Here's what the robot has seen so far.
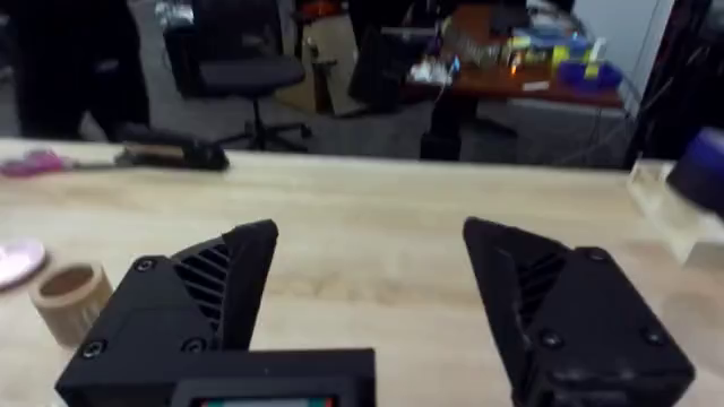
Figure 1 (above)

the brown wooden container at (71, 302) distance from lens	36.9 cm.
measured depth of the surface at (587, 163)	244.9 cm.
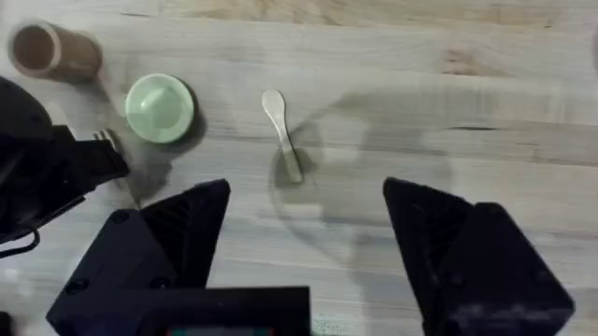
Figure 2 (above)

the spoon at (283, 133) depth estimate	39.6 cm.
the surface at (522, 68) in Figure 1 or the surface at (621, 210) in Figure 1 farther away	The surface at (522, 68) in Figure 1.
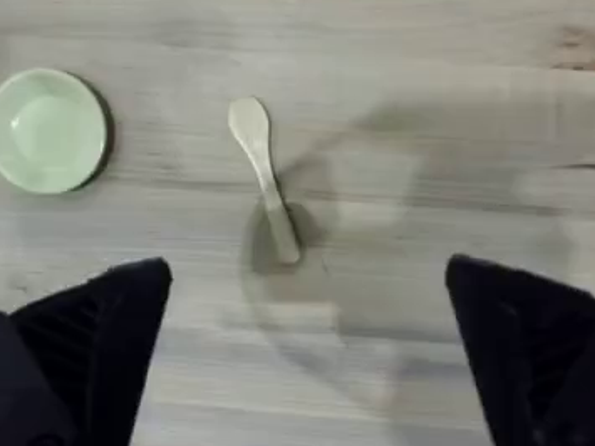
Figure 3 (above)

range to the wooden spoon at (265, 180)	39.6 cm.
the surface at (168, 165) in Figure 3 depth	40.1 cm.
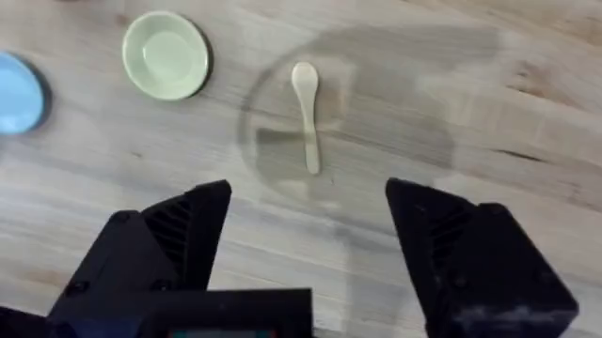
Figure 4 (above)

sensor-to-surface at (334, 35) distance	31.8 cm.
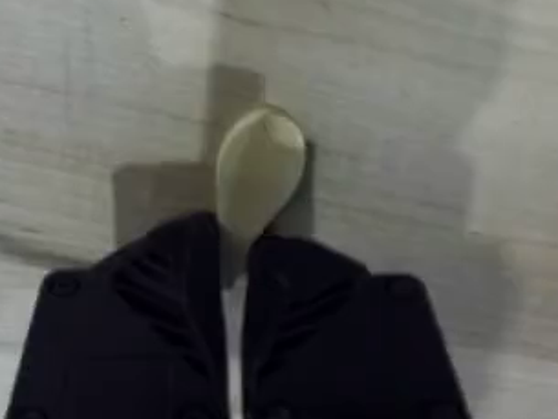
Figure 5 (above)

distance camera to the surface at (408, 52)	18.6 cm.
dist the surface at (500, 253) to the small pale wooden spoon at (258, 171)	8.4 cm.
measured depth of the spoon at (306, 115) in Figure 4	33.7 cm.
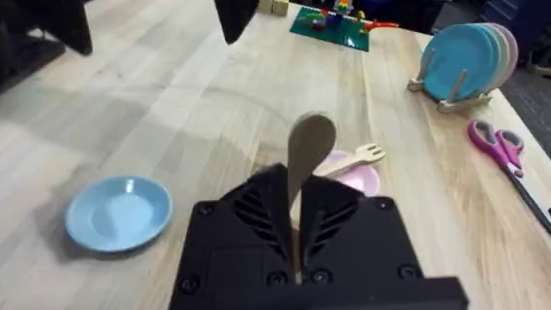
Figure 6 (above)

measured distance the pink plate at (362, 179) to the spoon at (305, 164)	19.2 cm.
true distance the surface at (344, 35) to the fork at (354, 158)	41.2 cm.
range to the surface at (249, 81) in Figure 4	33.1 cm.
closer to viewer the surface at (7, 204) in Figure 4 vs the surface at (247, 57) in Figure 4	The surface at (247, 57) in Figure 4.
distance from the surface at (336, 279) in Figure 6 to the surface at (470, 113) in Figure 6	54.9 cm.
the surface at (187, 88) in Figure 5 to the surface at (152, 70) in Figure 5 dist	1.1 cm.
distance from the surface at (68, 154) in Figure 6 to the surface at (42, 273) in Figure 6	12.8 cm.
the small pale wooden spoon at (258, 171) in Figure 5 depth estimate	20.1 cm.
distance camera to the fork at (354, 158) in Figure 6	39.1 cm.
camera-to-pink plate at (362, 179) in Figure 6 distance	38.5 cm.
